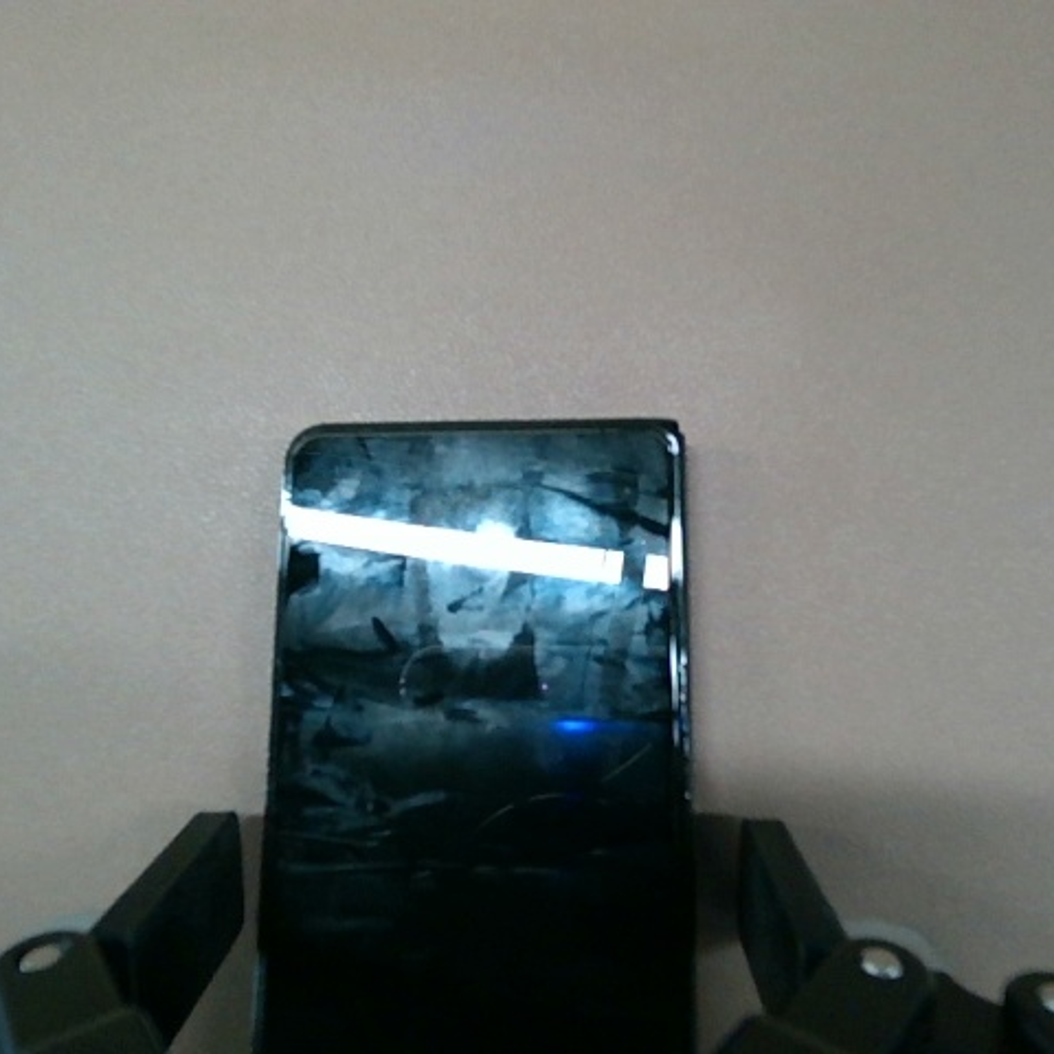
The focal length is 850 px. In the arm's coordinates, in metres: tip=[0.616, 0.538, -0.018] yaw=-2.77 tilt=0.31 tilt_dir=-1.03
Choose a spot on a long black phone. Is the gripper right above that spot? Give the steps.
Long black phone: pixel (479, 659)
Where the gripper would land: (498, 839)
Offset right in the image ≈ -0.002 m
Offset up in the image ≈ 0.034 m
Image right, in the arm's axes = (cos(yaw), sin(yaw)) = (cos(-2.77), sin(-2.77)) = (-0.932, -0.363)
Image up, in the arm's axes = (-sin(yaw), cos(yaw)) = (0.363, -0.932)
Move = offset right × image right + offset up × image up = -0.002 × (-0.932, -0.363) + 0.034 × (0.363, -0.932) = (0.014, -0.031) m
Goal = tip + move = (0.616, 0.538) + (0.014, -0.031) = (0.630, 0.507) m
Length of the move = √(0.014² + (-0.031)²) = 0.034 m
Lined up (within 0.02 m)? 0.034 ≥ 0.02, so no
